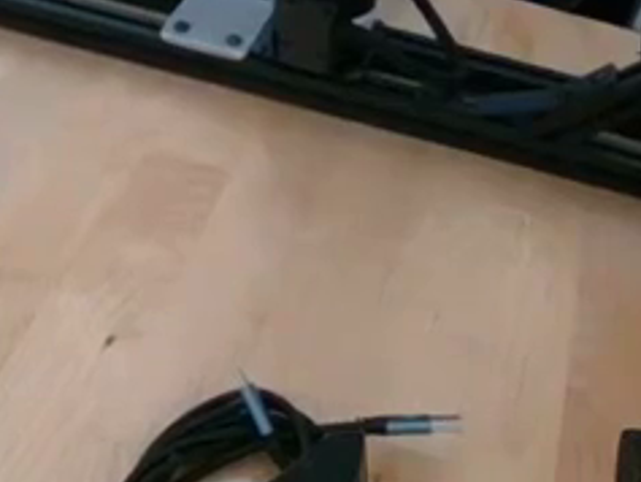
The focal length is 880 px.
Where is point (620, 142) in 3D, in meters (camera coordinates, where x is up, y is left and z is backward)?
(0.056, -0.172, -0.495)

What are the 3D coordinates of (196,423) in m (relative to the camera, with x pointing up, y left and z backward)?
(-0.072, 0.048, -0.345)

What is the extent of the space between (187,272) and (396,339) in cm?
10.3

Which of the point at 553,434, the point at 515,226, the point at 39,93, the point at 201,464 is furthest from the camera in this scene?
the point at 39,93

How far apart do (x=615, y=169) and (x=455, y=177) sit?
9.0 cm

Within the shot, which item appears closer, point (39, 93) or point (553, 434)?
point (553, 434)

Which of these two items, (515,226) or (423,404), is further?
(515,226)

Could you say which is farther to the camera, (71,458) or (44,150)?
(44,150)

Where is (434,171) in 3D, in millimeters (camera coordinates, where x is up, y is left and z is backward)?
(37, -64, -488)

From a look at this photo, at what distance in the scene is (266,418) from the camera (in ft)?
1.115

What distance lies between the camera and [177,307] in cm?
40.5

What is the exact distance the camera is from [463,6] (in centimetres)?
61.2

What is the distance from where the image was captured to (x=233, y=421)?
346 mm

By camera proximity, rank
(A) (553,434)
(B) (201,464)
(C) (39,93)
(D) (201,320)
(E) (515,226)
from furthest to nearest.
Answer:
(C) (39,93) > (E) (515,226) > (D) (201,320) > (A) (553,434) > (B) (201,464)

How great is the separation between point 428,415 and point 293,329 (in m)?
0.083

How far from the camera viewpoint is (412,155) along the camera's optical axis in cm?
49.6

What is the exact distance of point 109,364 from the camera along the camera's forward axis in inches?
14.96

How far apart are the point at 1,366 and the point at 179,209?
11.9cm

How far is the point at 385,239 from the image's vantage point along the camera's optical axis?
1.466ft

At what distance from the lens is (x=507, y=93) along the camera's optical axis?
52.4cm

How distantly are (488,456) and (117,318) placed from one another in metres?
0.173

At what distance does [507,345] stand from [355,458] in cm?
32.2

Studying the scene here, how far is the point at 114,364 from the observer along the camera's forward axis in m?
0.380
